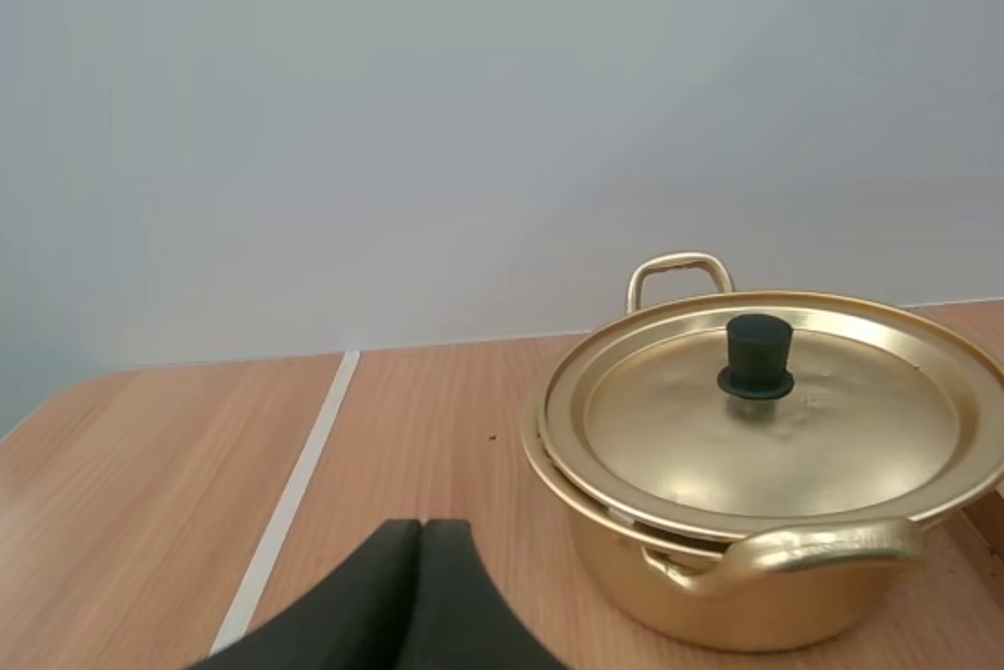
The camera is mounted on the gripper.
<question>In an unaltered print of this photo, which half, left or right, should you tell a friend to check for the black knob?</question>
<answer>right</answer>
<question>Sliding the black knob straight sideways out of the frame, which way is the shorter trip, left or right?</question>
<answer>right</answer>
